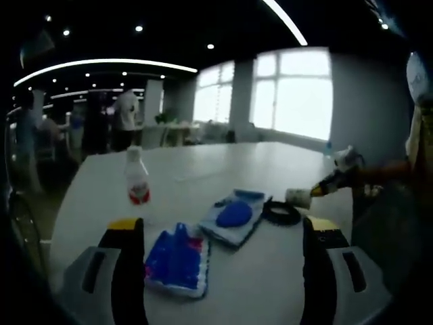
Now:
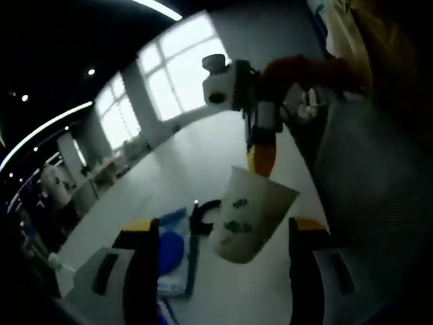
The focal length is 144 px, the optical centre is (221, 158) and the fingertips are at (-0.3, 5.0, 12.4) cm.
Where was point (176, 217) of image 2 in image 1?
[251, 196]
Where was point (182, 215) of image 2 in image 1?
[258, 198]
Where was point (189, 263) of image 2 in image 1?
[252, 228]
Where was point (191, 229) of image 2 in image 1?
[263, 209]
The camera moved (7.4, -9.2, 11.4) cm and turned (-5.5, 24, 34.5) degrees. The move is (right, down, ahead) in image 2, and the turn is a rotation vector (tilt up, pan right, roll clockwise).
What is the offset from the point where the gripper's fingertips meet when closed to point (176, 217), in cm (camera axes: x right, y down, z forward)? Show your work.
Same point in image 1: (251, 196)
Lens distortion: too large to triangulate
Depth by eye ≈ 31.7 cm
Right of the camera ≈ -11.1 cm
Down from the camera ≈ 14.2 cm
From the fingertips = (right, down, depth) - fingertips = (-11.1, 14.2, 31.7) - (-0.3, 5.0, 12.4) = (-10.8, 9.2, 19.3) cm
Is that point where the fingertips would close? no
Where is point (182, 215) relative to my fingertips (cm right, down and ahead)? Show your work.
Same point in image 1: (258, 198)
Lens distortion: too large to triangulate
Depth by eye ≈ 31.5 cm
Right of the camera ≈ -9.5 cm
Down from the camera ≈ 13.6 cm
From the fingertips = (right, down, depth) - fingertips = (-9.5, 13.6, 31.5) - (-0.3, 5.0, 12.4) = (-9.2, 8.6, 19.1) cm
Is that point where the fingertips would close? no
